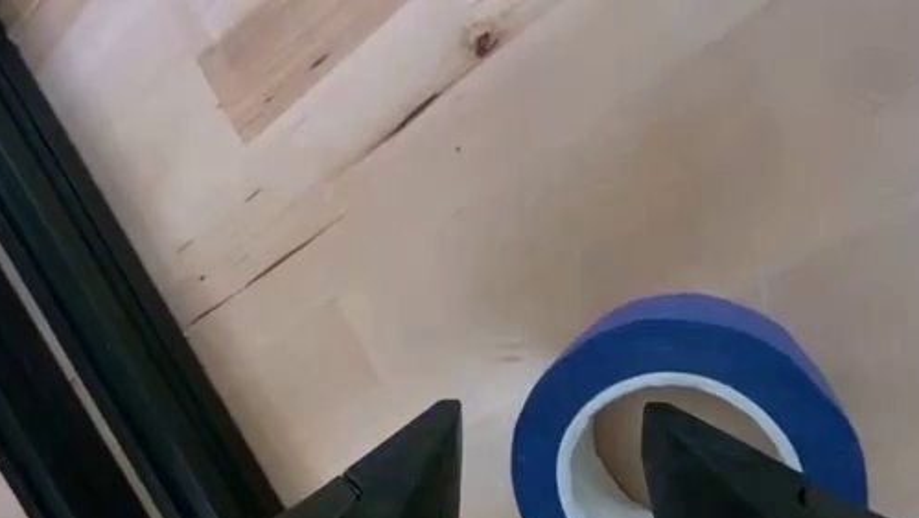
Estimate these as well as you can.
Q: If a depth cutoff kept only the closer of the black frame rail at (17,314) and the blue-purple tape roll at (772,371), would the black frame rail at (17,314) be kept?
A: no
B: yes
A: A
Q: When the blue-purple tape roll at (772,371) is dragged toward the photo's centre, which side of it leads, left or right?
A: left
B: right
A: A
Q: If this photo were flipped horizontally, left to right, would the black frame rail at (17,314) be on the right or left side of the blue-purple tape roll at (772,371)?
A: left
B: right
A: B
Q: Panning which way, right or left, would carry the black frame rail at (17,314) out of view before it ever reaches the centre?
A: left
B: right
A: B
